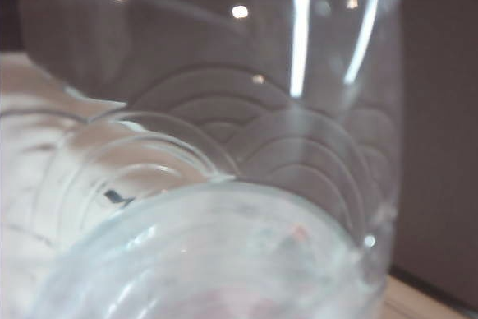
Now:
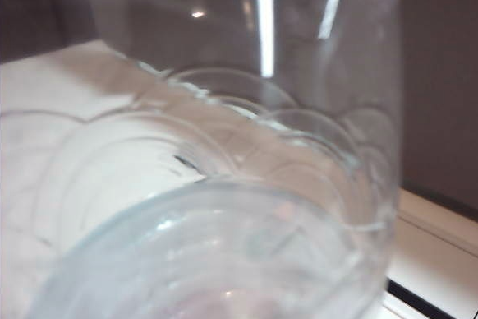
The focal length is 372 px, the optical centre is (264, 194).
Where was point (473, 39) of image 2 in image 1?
[407, 115]
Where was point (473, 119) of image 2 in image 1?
[402, 185]
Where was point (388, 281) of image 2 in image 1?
out of view
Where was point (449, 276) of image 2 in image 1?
out of view
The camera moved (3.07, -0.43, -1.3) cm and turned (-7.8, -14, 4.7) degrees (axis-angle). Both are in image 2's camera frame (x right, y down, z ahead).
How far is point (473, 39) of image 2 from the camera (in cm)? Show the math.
Same point in image 1: (407, 115)
Lens distortion: small
Without the rotation = (407, 115) rotated by (7.8, 14, -4.7) degrees = (524, 26)
Shift in x = 524 - 473 = 51 px
Pixels from centre = 524 - 264 = 260 px
Depth = (focal length * move right - pixels from centre * move ahead) / shift = (372 * 3.07 - 260 * (-1.3)) / 51 = (1142.04 - (-338)) / 51 = 1480.04 / 51 = 29.0 cm
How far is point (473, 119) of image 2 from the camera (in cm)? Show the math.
Same point in image 1: (402, 185)
Lens distortion: small
Without the rotation = (402, 185) rotated by (7.8, 14, -4.7) degrees = (518, 112)
Shift in x = 518 - 473 = 45 px
Pixels from centre = 518 - 264 = 254 px
Depth = (focal length * move right - pixels from centre * move ahead) / shift = (372 * 3.07 - 254 * (-1.3)) / 45 = (1142.04 - (-330.2)) / 45 = 1472.24 / 45 = 32.7 cm
